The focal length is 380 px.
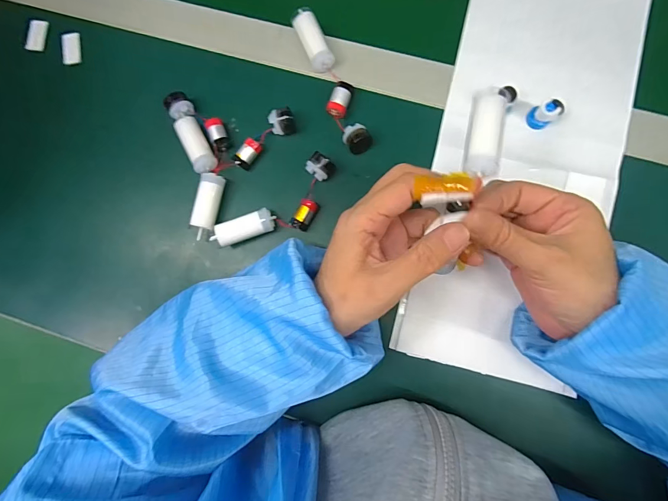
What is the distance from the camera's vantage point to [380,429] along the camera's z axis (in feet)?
0.903

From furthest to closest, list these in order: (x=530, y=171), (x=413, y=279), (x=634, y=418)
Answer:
(x=530, y=171) → (x=634, y=418) → (x=413, y=279)

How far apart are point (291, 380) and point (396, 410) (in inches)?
3.49

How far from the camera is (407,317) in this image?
1.046 ft

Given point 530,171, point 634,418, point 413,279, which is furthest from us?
point 530,171

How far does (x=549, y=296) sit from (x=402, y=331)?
119mm

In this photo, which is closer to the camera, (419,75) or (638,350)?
(638,350)

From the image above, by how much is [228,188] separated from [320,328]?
17.9 cm

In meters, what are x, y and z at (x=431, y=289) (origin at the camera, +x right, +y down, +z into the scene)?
(0.082, 0.033, 0.318)

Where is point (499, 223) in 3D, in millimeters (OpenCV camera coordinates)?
(102, -17, 233)

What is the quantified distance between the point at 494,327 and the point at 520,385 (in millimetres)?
51

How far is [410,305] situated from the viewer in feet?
1.048

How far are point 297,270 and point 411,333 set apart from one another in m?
0.132

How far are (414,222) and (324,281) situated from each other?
0.080m

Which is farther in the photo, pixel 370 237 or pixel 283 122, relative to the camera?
pixel 283 122

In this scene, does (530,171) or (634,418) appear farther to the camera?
(530,171)

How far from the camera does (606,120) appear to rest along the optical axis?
32.0 centimetres

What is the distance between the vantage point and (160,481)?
0.854ft

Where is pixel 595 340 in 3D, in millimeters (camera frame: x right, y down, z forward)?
(151, 52, 218)

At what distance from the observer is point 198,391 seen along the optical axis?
0.249 meters

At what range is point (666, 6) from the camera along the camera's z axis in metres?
0.612

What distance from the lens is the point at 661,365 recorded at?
21.5 centimetres

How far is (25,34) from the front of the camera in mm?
369
